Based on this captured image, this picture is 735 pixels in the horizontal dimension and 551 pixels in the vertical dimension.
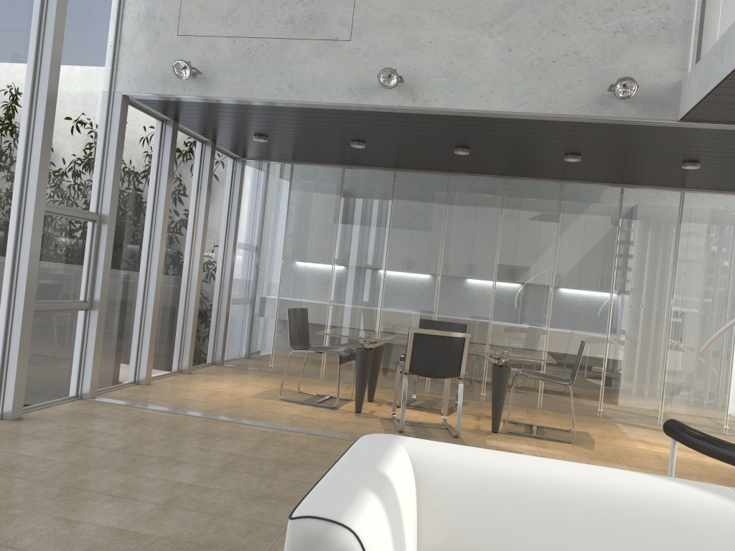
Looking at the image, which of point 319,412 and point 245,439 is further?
point 319,412

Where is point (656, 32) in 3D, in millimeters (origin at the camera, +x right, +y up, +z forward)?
(2149, 1807, 4734)

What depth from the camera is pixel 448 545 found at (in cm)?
214

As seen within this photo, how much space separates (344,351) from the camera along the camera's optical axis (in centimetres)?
657

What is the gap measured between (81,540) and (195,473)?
109 centimetres

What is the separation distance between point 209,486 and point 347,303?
4392 millimetres

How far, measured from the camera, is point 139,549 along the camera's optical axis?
2799mm

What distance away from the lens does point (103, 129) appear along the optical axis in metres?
5.53

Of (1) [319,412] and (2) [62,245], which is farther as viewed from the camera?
(1) [319,412]

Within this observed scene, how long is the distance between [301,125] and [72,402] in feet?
10.5

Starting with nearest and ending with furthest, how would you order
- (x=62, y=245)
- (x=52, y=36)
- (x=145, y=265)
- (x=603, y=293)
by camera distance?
(x=52, y=36)
(x=62, y=245)
(x=145, y=265)
(x=603, y=293)

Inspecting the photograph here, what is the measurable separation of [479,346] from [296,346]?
6.18 feet

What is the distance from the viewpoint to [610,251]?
24.1ft

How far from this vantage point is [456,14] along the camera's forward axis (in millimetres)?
5023

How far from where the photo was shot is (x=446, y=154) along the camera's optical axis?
264 inches

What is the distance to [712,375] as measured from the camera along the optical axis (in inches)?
280

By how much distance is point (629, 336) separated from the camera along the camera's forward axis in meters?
7.29

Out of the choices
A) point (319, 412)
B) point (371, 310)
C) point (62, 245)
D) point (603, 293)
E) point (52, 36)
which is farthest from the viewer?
point (371, 310)

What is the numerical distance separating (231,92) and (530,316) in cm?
427

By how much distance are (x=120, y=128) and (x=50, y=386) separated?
7.46ft

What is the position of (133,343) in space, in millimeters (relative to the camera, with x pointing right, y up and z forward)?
(-2336, -678, 6363)

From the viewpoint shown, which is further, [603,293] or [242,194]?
[242,194]

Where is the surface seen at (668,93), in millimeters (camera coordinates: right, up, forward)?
(2225, 1345, 4704)
